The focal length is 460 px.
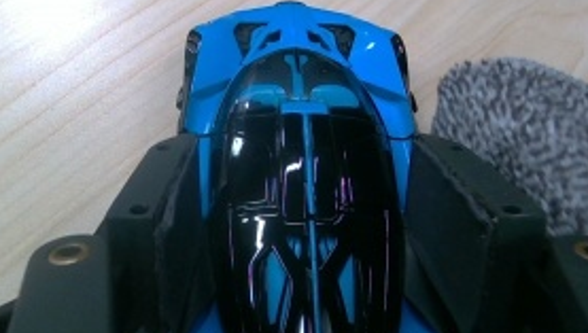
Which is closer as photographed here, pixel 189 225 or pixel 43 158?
pixel 189 225

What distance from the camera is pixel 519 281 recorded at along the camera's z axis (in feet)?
0.228

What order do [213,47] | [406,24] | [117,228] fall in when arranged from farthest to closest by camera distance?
[406,24], [213,47], [117,228]

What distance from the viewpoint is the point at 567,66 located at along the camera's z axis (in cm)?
17.8

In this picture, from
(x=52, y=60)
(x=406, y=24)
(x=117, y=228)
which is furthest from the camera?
(x=406, y=24)

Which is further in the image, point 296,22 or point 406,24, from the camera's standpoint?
point 406,24

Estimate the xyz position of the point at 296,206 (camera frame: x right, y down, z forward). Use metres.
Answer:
(0.000, 0.007, 0.084)

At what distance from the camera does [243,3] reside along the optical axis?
0.591 ft

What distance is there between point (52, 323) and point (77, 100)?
0.372ft

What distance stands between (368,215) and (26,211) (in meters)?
0.099

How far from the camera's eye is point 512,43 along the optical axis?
182mm

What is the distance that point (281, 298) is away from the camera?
7.7 cm

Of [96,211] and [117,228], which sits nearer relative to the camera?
[117,228]

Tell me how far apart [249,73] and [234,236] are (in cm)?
4.2

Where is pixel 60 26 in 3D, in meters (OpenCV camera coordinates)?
(-0.088, -0.053, 0.164)

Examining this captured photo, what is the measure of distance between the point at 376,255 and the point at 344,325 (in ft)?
0.045

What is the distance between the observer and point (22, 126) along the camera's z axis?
141 mm

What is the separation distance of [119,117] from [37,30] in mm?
54

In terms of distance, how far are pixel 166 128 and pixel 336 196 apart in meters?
0.080

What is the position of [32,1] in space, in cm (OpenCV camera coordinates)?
(-10.2, -6.5, 17.0)

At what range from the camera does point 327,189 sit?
86 mm

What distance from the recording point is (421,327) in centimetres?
8.2

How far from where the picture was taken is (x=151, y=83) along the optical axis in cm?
15.5
